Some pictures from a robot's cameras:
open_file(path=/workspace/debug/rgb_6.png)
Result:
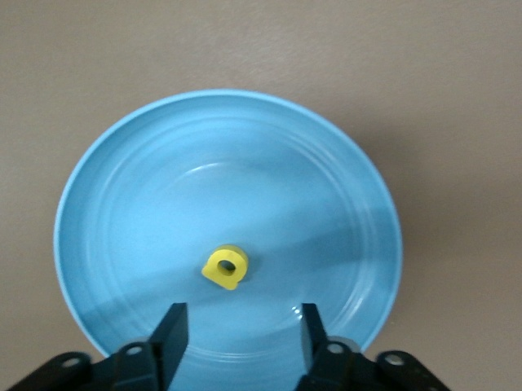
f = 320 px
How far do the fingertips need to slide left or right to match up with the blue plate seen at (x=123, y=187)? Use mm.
Left by 71 millimeters
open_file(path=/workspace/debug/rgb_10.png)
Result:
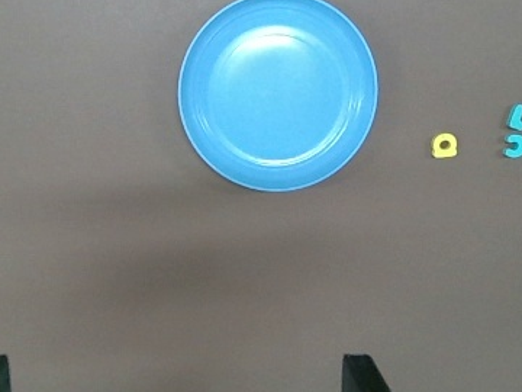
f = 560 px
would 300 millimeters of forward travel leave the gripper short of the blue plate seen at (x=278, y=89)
Yes
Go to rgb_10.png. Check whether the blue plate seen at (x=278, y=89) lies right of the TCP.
Yes
